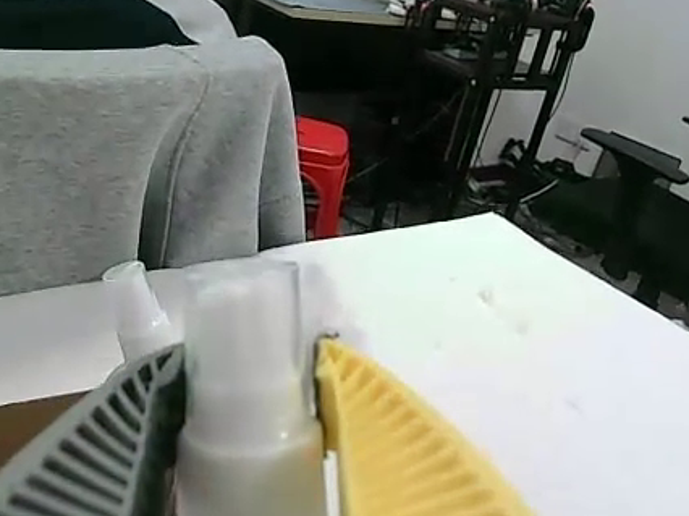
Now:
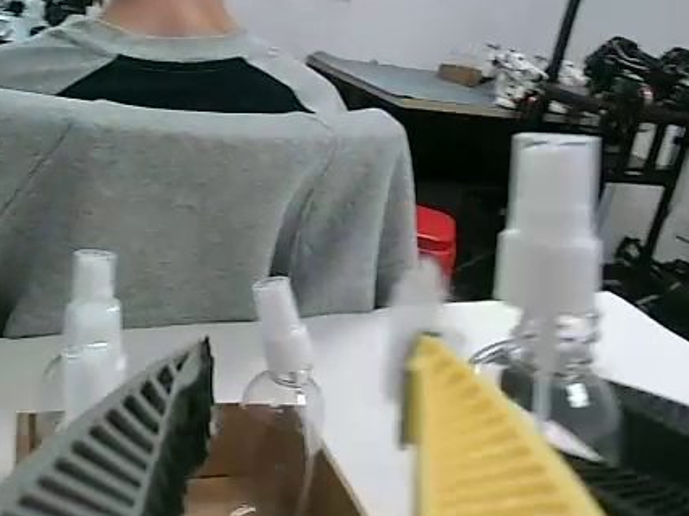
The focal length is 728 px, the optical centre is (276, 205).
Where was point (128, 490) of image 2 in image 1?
on the gripper
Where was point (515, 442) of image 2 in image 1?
on the gripper
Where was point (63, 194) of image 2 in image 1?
out of view
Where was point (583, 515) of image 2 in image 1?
on the gripper
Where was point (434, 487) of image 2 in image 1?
on the gripper
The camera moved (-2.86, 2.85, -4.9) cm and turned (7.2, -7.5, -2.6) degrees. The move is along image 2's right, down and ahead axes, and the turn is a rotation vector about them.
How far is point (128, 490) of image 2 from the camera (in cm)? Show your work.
Same point in image 1: it moves with the camera, so can't triangulate
Depth by eye: about 8.9 cm
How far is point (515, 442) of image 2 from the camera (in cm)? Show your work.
Same point in image 1: it moves with the camera, so can't triangulate
Depth by eye: about 9.4 cm
